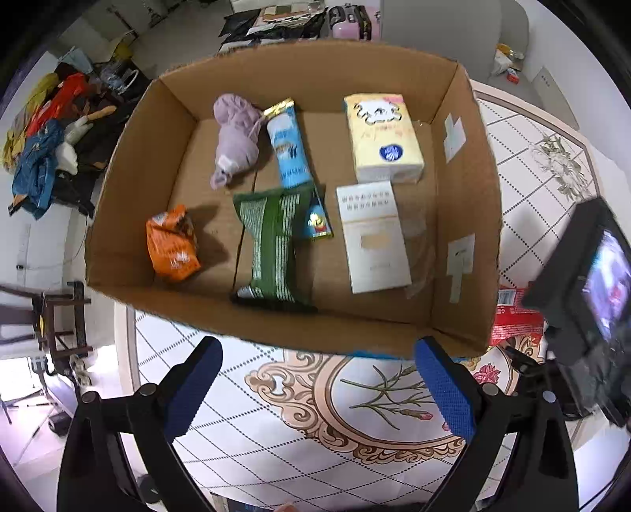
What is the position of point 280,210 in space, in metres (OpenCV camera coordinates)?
(-0.031, -0.048, 0.199)

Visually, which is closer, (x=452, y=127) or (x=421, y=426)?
(x=452, y=127)

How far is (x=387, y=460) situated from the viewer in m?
0.21

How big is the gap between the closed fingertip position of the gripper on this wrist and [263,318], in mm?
62

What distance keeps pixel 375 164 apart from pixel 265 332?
0.528ft

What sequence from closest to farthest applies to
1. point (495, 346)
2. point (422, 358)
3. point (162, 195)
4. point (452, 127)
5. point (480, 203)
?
point (422, 358) < point (480, 203) < point (452, 127) < point (495, 346) < point (162, 195)

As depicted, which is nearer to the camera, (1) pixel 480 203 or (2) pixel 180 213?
(1) pixel 480 203

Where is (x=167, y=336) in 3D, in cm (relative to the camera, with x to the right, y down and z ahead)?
(-19.0, 8.8, 25.7)

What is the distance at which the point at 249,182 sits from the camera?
250mm

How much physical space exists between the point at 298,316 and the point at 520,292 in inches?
9.18

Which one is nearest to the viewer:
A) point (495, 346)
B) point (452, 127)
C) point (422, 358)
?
point (422, 358)

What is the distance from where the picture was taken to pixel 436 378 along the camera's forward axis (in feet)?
0.28

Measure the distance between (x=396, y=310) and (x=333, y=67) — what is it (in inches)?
9.91

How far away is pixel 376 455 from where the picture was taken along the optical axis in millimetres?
217

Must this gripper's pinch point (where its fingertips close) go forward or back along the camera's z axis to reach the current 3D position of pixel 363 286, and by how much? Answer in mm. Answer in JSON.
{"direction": "forward", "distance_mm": 80}

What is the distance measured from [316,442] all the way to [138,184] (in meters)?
0.35

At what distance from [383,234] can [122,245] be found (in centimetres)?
26.4

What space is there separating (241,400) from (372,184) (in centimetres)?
27.4

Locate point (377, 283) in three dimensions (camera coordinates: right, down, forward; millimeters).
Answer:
(53, 14, 209)

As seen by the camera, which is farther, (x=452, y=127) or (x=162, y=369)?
(x=162, y=369)

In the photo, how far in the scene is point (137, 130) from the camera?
17.4 cm

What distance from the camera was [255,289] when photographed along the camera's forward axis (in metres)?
0.19

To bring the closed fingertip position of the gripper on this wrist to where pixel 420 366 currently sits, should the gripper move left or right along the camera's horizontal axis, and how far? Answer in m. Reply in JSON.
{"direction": "right", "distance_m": 0.049}

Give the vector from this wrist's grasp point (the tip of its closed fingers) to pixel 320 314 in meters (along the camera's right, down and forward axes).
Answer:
(0.003, 0.007, 0.084)

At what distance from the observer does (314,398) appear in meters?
0.23

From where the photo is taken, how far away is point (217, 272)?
0.800 feet

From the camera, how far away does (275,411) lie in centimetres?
23.5
